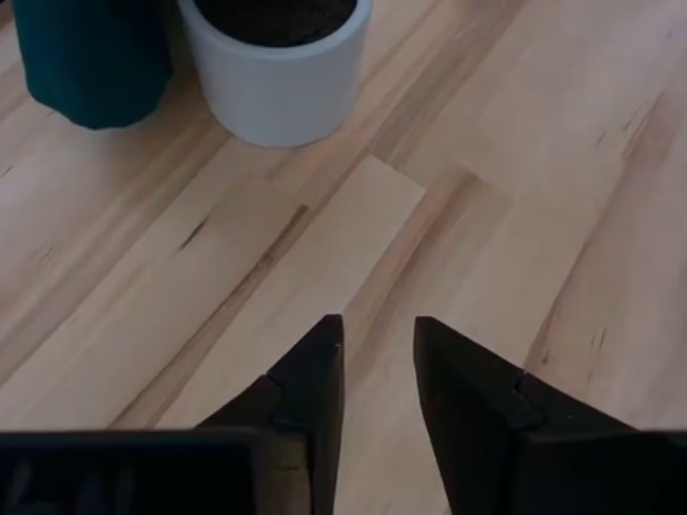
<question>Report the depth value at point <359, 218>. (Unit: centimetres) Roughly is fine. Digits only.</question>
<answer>26</answer>
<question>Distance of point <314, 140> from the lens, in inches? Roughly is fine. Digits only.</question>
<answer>11</answer>
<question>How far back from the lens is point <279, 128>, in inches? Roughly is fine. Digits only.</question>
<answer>10</answer>
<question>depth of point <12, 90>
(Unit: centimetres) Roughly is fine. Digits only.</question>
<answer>27</answer>
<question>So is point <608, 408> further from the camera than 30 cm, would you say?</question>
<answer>nope</answer>
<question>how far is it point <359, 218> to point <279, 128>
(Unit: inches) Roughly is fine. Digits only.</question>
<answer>3</answer>
